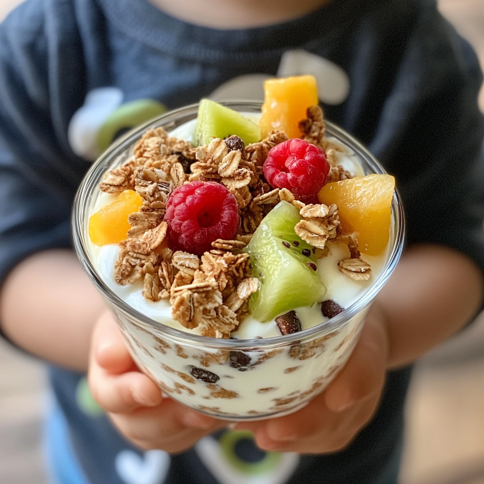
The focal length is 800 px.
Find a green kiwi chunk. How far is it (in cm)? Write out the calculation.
Location: (282, 266)
Edges: (279, 202), (284, 311)
Size in pixels = √((284 − 279)² + (311 − 202)²) = 109 px
Physical size ≈ 3.3 cm
Distance from the camera = focal length × physical size ÷ size in pixels = 800 × 3.3 ÷ 109 = 24.2 cm
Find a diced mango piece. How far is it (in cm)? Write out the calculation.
Location: (363, 209)
Edges: (348, 179), (384, 249)
Size in pixels = √((384 − 348)² + (249 − 179)²) = 79 px
Physical size ≈ 2.5 cm
Distance from the camera = focal length × physical size ÷ size in pixels = 800 × 2.5 ÷ 79 = 25.3 cm
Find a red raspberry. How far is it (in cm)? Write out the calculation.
Location: (200, 216)
Edges: (168, 235), (234, 198)
Size in pixels = √((234 − 168)² + (235 − 198)²) = 76 px
Physical size ≈ 2.3 cm
Distance from the camera = focal length × physical size ÷ size in pixels = 800 × 2.3 ÷ 76 = 24.2 cm
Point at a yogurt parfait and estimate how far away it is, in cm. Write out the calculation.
Location: (240, 247)
Edges: (220, 417), (269, 81)
Size in pixels = √((269 − 220)² + (417 − 81)²) = 340 px
Physical size ≈ 10.7 cm
Distance from the camera = focal length × physical size ÷ size in pixels = 800 × 10.7 ÷ 340 = 25.2 cm
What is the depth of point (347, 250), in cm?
25.3
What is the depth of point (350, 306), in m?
0.241
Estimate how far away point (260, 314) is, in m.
0.237
